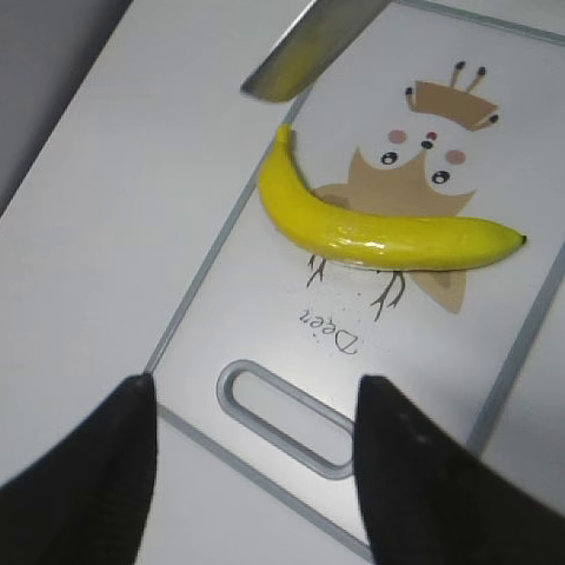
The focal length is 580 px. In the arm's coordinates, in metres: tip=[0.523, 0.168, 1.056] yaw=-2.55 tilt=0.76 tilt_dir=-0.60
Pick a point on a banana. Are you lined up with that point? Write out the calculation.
Banana: at (346, 236)
Going straight down, the gripper lands at: (390, 452)
Gap right in the image ~ -0.015 m
Gap up in the image ~ 0.134 m
Image right, in the arm's axes = (cos(yaw), sin(yaw)) = (cos(-2.55), sin(-2.55)) = (-0.830, -0.558)
Image up, in the arm's axes = (-sin(yaw), cos(yaw)) = (0.558, -0.830)
Move = gap right * image right + gap up * image up = -0.015 * (-0.830, -0.558) + 0.134 * (0.558, -0.830) = (0.087, -0.103) m
New position = tip + move = (0.523, 0.168) + (0.087, -0.103) = (0.610, 0.065) m
Length of the move = sqrt(0.087**2 + (-0.103)**2) = 0.135 m
Lined up (within 0.02 m)? 0.135 >= 0.02, so no
